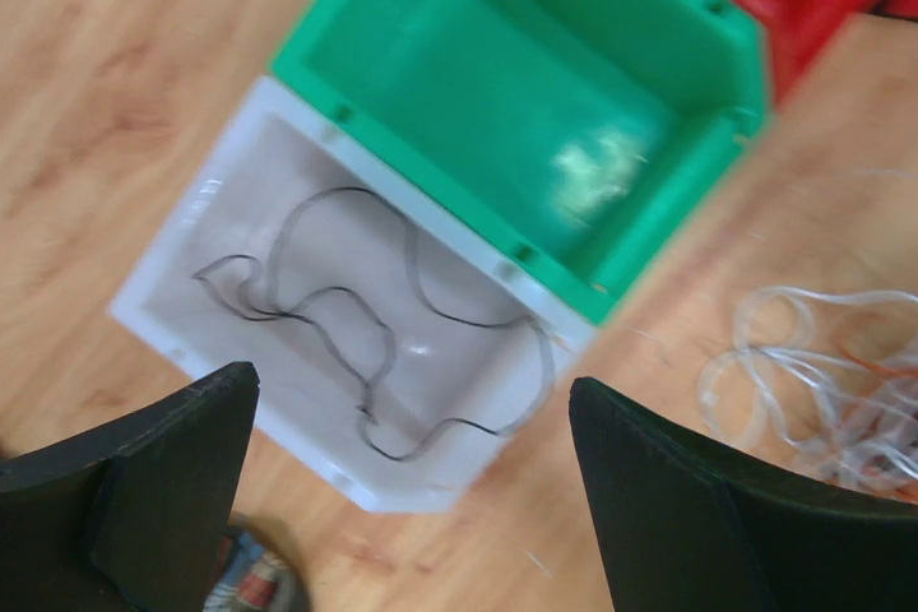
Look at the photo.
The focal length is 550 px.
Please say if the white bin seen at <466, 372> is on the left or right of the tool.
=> Right.
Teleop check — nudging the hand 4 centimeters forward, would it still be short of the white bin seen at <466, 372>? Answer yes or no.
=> Yes.
